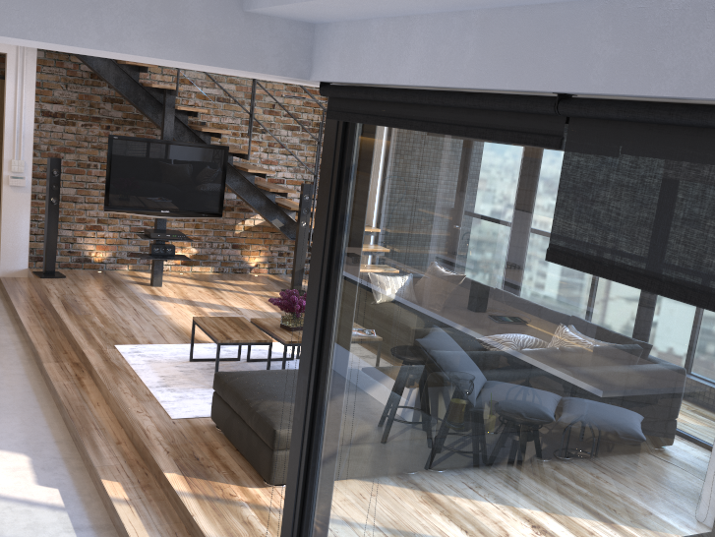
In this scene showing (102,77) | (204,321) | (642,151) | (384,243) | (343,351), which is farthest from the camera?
(102,77)

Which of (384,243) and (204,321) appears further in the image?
(204,321)

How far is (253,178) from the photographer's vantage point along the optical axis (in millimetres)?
9594

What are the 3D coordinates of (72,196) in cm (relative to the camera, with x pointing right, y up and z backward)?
(-301, 76, -928)

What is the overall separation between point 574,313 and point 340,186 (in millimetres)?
1255

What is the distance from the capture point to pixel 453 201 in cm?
249

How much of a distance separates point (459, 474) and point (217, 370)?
3.80 meters

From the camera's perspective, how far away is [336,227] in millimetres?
3103

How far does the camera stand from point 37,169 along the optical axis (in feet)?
29.8

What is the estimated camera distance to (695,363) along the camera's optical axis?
1723 mm

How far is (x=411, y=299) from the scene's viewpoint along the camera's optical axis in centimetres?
268

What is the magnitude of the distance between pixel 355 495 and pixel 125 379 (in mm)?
3449

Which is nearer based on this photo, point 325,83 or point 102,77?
point 325,83

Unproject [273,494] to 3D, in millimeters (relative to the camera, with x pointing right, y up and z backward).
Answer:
(-434, -1171, -4481)

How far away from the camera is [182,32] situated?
2.76 metres

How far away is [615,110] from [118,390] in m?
4.67

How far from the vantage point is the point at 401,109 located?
8.43 ft

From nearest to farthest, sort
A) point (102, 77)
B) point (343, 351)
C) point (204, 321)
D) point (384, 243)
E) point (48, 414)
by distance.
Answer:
1. point (384, 243)
2. point (343, 351)
3. point (48, 414)
4. point (204, 321)
5. point (102, 77)

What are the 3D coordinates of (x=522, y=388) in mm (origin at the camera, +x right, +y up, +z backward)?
(419, -305, -2196)

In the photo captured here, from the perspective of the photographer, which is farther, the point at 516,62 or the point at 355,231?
the point at 355,231

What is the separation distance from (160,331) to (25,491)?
2.80m

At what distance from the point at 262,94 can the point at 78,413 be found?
445 centimetres

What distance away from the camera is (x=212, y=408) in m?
5.30
